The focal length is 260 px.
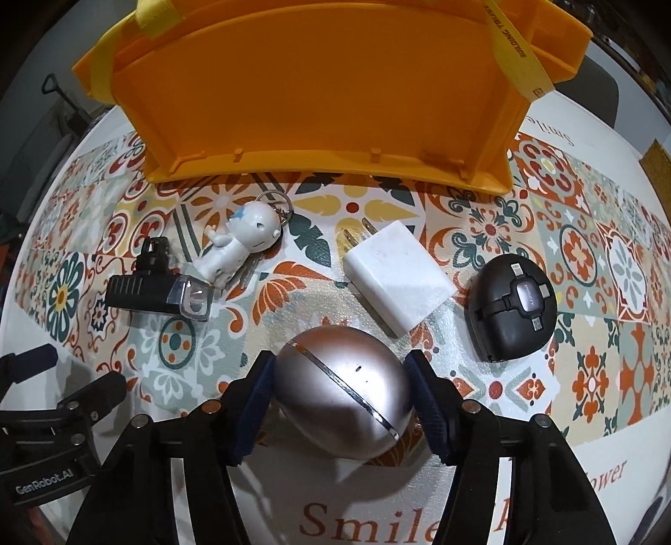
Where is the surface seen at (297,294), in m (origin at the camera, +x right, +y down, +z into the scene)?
(-0.020, 0.011, 0.139)

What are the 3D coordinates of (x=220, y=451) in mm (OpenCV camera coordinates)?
(-35, 52, 58)

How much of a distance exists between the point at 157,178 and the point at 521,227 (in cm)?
28.1

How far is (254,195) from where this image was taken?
0.169 m

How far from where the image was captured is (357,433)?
8.4cm

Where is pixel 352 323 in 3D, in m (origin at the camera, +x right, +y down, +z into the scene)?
(0.009, 0.026, 0.131)

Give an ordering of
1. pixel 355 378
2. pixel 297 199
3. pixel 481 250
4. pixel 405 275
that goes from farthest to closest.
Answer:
pixel 297 199, pixel 481 250, pixel 405 275, pixel 355 378

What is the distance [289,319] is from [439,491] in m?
0.124

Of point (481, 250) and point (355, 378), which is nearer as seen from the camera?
point (355, 378)

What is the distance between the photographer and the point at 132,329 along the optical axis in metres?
0.135

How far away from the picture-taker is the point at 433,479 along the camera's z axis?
94 millimetres

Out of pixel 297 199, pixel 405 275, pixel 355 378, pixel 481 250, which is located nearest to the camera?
pixel 355 378

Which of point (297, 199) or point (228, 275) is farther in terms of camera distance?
point (297, 199)

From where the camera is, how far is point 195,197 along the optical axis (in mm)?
175

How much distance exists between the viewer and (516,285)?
0.106 metres

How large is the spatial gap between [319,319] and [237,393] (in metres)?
0.060

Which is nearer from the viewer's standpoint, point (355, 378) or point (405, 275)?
point (355, 378)

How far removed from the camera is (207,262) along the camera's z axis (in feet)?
0.395

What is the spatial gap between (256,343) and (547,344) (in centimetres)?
17.2

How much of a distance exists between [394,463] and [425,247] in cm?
12.0

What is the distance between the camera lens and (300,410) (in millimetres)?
91

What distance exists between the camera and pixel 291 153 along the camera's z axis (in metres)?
0.161

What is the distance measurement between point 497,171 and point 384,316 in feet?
0.415
